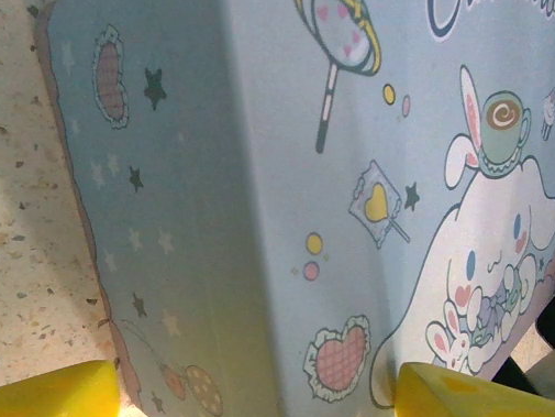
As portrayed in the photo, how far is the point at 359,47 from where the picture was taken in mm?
70

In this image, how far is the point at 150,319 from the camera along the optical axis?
0.312 ft

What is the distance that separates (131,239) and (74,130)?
0.030 metres

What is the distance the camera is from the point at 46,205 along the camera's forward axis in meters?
0.106

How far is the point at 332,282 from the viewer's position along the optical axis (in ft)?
0.232

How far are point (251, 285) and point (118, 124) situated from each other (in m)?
0.041

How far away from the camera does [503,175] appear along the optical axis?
12.3cm

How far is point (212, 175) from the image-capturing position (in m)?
0.062

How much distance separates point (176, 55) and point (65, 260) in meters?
0.074

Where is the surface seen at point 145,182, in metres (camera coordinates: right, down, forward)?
(-0.024, -0.005, 0.078)

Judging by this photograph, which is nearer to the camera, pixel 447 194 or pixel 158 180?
pixel 158 180

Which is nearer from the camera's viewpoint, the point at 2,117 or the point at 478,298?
the point at 2,117

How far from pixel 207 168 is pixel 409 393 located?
0.061 meters

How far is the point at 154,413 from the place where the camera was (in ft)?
0.368

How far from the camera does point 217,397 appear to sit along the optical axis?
0.268 feet

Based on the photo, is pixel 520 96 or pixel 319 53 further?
pixel 520 96

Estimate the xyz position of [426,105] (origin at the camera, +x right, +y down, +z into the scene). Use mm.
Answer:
(29, -20, 87)

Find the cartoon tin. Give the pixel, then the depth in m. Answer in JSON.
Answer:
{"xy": [261, 184], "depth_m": 0.058}
